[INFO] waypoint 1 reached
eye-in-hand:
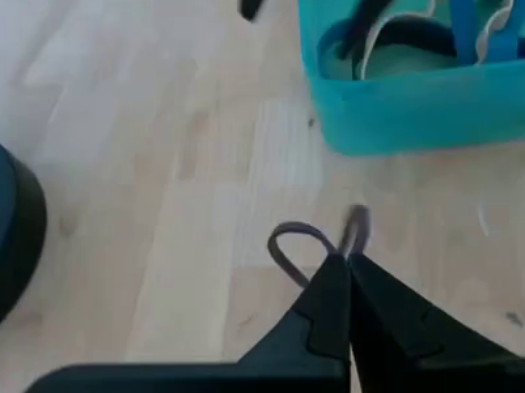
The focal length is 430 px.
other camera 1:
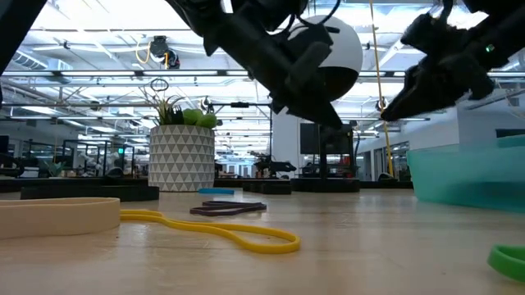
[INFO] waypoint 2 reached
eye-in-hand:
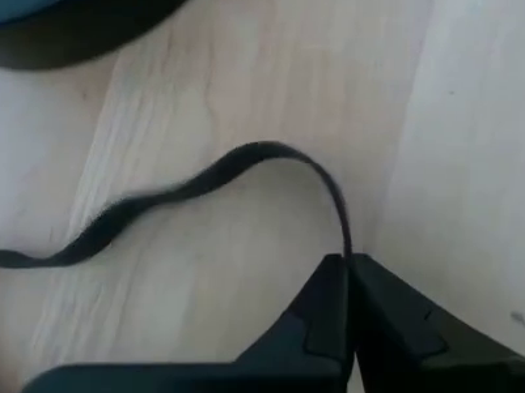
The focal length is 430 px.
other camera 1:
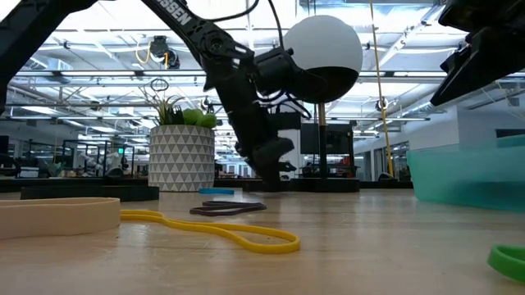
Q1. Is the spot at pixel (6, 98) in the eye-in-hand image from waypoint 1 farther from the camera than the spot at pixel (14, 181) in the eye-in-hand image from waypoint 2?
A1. Yes.

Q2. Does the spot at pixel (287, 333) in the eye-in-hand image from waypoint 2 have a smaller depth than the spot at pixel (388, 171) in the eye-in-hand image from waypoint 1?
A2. Yes.

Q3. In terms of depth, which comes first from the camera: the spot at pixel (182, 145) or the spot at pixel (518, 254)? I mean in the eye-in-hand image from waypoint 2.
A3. The spot at pixel (518, 254).

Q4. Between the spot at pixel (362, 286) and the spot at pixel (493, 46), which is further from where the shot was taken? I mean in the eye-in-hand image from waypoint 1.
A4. The spot at pixel (493, 46).

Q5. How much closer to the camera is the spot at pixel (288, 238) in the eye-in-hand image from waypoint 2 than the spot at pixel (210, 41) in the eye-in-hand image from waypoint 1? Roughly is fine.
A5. 19 centimetres.

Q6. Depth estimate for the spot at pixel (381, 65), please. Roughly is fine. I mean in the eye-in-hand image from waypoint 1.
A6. About 27 centimetres.

